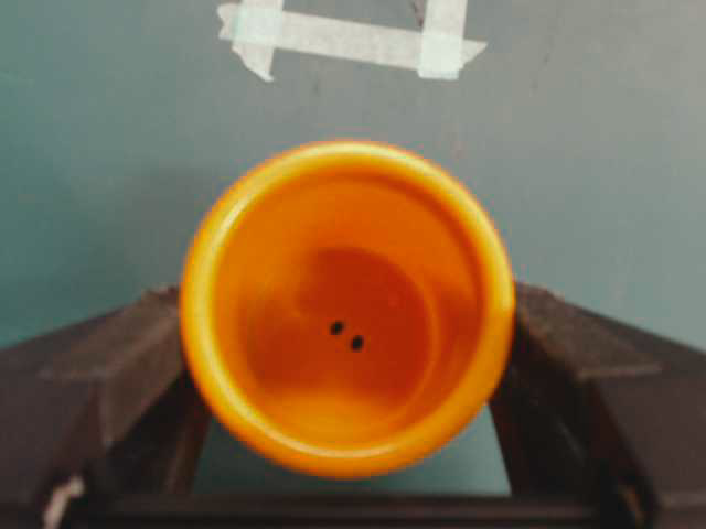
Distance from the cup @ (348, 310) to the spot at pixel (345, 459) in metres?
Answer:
approx. 0.053 meters
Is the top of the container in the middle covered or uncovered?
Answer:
Uncovered, open at the top
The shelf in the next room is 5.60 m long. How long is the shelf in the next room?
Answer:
The shelf in the next room is 5.60 m long.
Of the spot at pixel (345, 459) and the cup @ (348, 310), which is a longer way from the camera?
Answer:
the cup @ (348, 310)
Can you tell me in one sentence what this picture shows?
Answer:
An orange cup with two small dark spots at the bottom is seen from above between dark gripper jaws, over a grey-green surface.
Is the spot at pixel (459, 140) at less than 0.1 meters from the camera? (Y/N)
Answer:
N
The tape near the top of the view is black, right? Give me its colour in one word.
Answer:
White
